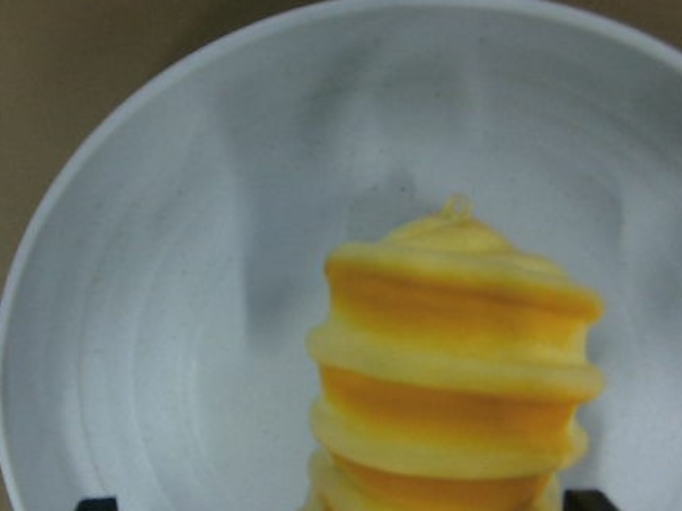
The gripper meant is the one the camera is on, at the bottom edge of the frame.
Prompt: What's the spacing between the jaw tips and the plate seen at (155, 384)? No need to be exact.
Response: approx. 6 cm

